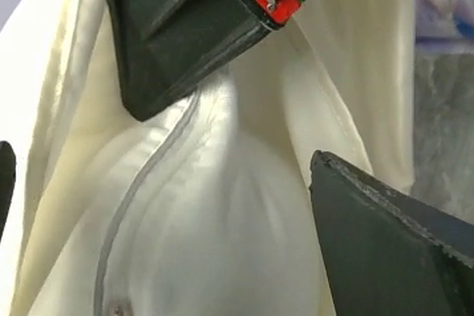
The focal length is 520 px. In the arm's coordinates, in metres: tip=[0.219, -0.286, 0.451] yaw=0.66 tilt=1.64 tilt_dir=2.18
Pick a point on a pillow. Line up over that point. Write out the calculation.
Pillow: at (215, 255)
Where the gripper would land: (198, 193)
Offset right in the image ≈ -0.002 m
Offset up in the image ≈ -0.015 m
Image right, in the arm's axes = (cos(yaw), sin(yaw)) = (cos(0.66), sin(0.66)) = (0.790, 0.613)
Image up, in the arm's axes = (-sin(yaw), cos(yaw)) = (-0.613, 0.790)
Move = offset right · image right + offset up · image up = -0.002 · (0.790, 0.613) + (-0.015) · (-0.613, 0.790) = (0.008, -0.013) m
Goal = tip + move = (0.219, -0.286) + (0.008, -0.013) = (0.227, -0.299) m
Distance to move = √(0.008² + (-0.013)²) = 0.015 m
Lined up to begin with (within 0.02 m)? 0.015 < 0.02, so yes
